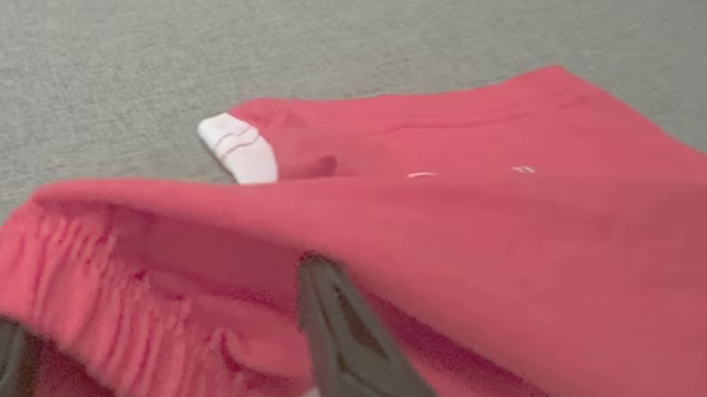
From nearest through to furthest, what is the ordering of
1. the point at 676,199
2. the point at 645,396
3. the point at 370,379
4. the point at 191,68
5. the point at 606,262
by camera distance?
the point at 370,379 < the point at 645,396 < the point at 606,262 < the point at 676,199 < the point at 191,68

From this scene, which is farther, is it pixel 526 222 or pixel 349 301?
pixel 526 222

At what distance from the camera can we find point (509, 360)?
0.412 feet

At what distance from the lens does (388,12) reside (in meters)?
0.303

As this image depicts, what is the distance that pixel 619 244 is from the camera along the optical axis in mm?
163

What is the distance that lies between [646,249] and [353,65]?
0.136 meters

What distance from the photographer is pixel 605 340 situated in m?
0.139

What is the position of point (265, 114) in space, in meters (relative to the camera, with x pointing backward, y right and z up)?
(-0.225, -0.031, 0.029)

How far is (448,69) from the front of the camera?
280 millimetres

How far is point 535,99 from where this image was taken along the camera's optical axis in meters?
0.248

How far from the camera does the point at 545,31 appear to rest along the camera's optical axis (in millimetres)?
318

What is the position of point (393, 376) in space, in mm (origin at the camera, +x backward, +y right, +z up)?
(-82, 5, -22)

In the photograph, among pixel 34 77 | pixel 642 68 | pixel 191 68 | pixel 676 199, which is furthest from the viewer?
pixel 642 68

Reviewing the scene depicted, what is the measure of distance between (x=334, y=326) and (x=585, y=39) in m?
0.269

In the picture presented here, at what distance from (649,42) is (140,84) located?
234mm

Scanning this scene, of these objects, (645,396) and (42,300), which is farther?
(645,396)

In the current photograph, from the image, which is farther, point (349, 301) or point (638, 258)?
point (638, 258)

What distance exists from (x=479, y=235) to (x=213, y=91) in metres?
0.129

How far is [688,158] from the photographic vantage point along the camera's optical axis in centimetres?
23.5

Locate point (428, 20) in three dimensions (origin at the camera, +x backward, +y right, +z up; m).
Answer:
(-0.305, 0.031, 0.079)

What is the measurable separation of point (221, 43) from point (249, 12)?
3.0 cm

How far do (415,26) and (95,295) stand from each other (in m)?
0.233

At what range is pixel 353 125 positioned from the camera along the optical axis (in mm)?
231
